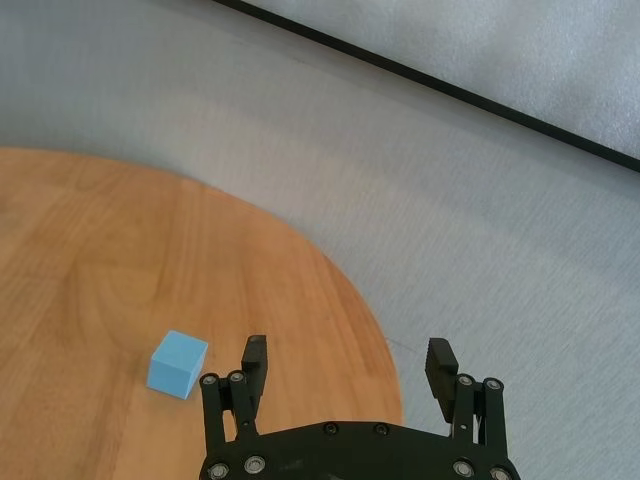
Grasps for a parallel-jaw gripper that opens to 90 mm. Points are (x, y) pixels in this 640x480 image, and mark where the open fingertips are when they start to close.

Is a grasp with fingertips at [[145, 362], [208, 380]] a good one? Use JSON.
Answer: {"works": true}

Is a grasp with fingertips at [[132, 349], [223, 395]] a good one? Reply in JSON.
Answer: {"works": true}

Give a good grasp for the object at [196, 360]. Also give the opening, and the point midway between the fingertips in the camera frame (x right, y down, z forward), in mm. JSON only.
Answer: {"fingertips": [[141, 360], [210, 384]], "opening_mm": 54, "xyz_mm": [-106, 96, 289]}

